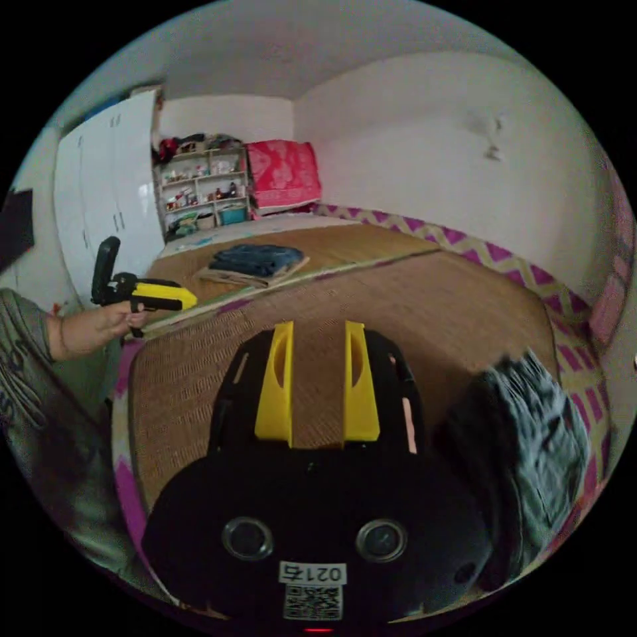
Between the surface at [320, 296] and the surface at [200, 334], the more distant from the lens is the surface at [320, 296].
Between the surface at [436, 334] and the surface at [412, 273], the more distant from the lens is the surface at [412, 273].
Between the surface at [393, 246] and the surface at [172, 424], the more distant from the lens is the surface at [393, 246].
